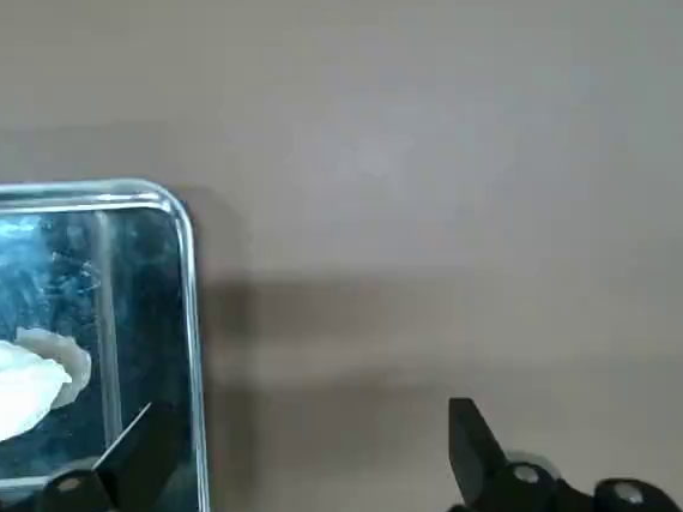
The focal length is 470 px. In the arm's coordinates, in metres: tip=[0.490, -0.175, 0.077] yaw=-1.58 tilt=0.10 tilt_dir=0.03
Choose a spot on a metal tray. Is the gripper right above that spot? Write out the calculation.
Metal tray: at (28, 275)
Where the gripper would land: (325, 347)
Gap right in the picture ≈ -0.145 m
Gap up in the picture ≈ 0.037 m
Picture right, in the arm's axes = (cos(yaw), sin(yaw)) = (cos(-1.58), sin(-1.58)) = (-0.009, -1.000)
Picture up, in the arm's axes = (-sin(yaw), cos(yaw)) = (1.000, -0.009)
Move = gap right × picture right + gap up × picture up = -0.145 × (-0.009, -1.000) + 0.037 × (1.000, -0.009) = (0.038, 0.145) m
Target = tip + move = (0.490, -0.175) + (0.038, 0.145) = (0.528, -0.030) m
Length of the move = √(0.038² + 0.145²) = 0.150 m
Lined up (within 0.02 m)? 0.150 ≥ 0.02, so no
